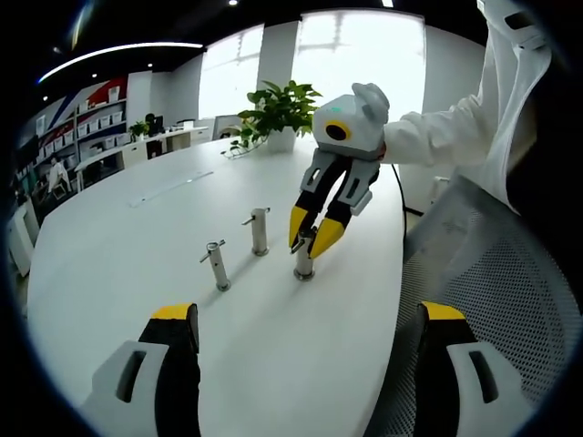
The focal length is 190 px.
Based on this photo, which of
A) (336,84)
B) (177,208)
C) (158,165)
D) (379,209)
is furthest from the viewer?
(336,84)

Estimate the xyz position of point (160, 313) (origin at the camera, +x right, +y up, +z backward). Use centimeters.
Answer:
(-7.5, -4.8, -7.1)

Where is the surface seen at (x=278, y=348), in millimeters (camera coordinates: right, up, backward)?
(-25, -122, -156)

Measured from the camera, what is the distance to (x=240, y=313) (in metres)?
0.18

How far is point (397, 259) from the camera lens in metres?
0.28

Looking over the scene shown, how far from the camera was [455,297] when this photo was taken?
173mm

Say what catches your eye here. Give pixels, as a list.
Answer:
- mesh chair [492, 272]

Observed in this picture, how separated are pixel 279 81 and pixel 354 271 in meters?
2.92

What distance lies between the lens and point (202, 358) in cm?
13.0

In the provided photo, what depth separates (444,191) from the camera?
0.27m

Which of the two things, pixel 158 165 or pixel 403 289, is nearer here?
pixel 403 289

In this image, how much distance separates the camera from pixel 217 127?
69.43 inches

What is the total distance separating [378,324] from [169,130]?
3.92 metres

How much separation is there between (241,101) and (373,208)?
3.35 m

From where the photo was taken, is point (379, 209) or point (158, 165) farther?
point (158, 165)

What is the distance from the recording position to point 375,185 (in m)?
0.59

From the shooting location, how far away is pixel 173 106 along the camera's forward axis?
351.3 centimetres

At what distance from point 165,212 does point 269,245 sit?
25.7cm
